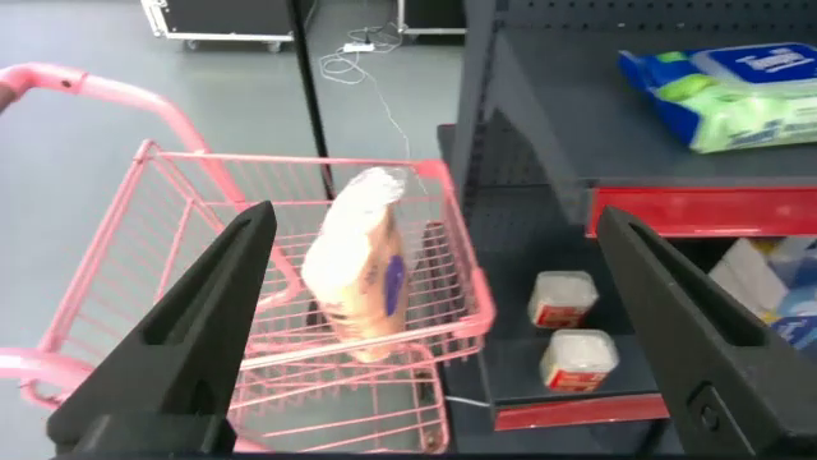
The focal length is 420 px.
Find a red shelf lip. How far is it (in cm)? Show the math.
Pixel: (687, 211)
Edge pixels: (701, 189), (701, 237)
Span in the image = 237 - 189 = 48 px
Actual span: about 3.9 cm
Distance = focal length * actual span / span in the image = 420 * 3.9 / 48 = 34.1 cm
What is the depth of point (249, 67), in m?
2.273
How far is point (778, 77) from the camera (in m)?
0.345
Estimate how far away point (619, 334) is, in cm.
71.9
